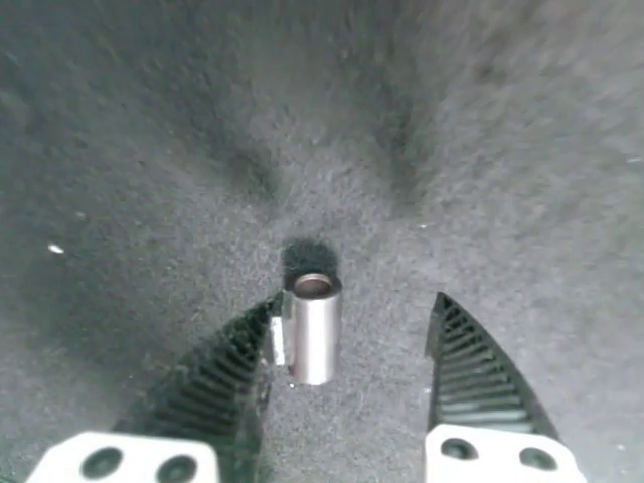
camera depth of the point at (x=92, y=83):
126 millimetres
the point at (x=75, y=226)–the point at (x=294, y=123) distance:
79 millimetres
depth of the point at (x=79, y=213):
143 millimetres
depth to the point at (x=75, y=226):
146 millimetres
viewer distance to the point at (x=294, y=123):
129 millimetres
